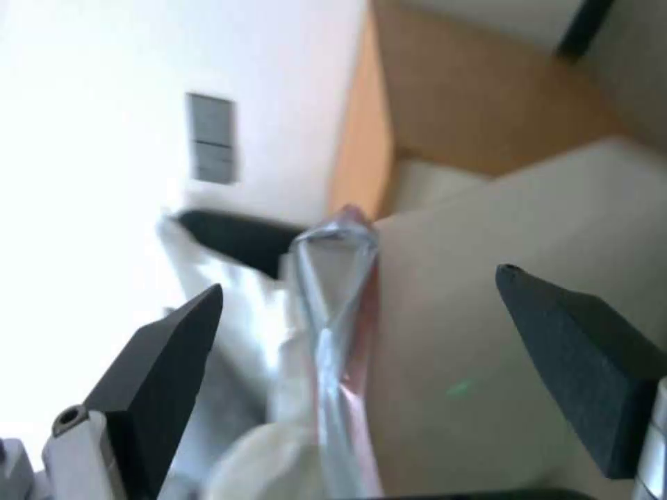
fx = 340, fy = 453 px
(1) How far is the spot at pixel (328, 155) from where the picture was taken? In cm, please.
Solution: 79.0 centimetres from the camera.
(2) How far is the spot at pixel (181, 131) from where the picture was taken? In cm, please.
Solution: 73.8 centimetres from the camera.
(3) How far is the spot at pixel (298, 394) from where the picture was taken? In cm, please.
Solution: 68.5 centimetres from the camera.
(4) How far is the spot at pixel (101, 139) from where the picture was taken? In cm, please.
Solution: 74.1 centimetres from the camera.
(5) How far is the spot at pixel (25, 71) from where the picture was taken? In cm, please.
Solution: 64.7 centimetres from the camera.
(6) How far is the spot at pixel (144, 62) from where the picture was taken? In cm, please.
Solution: 64.6 centimetres from the camera.
